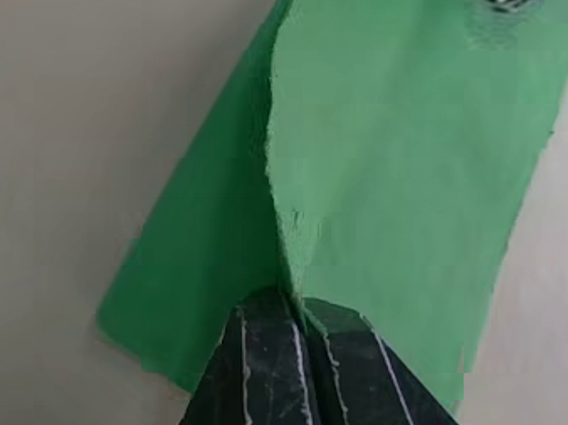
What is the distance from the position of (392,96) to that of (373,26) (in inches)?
0.56

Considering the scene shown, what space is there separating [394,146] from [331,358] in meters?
0.064

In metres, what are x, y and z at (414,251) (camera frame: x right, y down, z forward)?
(0.025, 0.007, 0.127)

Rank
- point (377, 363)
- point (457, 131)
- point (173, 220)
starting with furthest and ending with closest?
point (457, 131) > point (173, 220) > point (377, 363)

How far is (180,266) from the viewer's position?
3.88 inches

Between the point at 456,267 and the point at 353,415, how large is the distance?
0.074 meters

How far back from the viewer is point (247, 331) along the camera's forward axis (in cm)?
7.7

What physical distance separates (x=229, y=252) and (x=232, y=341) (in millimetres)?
28

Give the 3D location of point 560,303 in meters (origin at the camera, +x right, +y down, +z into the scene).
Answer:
(0.069, 0.023, 0.168)

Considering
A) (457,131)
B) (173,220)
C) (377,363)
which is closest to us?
(377,363)

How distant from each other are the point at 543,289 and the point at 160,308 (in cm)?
10.6

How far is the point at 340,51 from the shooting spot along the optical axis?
0.406 ft

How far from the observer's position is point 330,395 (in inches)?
2.71

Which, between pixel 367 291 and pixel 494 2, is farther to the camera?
pixel 494 2

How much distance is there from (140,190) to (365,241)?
4.2 centimetres

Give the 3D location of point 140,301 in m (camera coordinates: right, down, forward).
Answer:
(-0.022, 0.013, 0.099)

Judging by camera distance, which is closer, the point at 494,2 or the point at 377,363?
the point at 377,363

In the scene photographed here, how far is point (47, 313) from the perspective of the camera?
9.3cm

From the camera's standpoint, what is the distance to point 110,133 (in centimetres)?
10.5

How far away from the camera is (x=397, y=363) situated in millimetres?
74

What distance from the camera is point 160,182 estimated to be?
0.110m

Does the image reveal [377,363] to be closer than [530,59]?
Yes

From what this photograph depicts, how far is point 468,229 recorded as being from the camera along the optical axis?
13.7cm
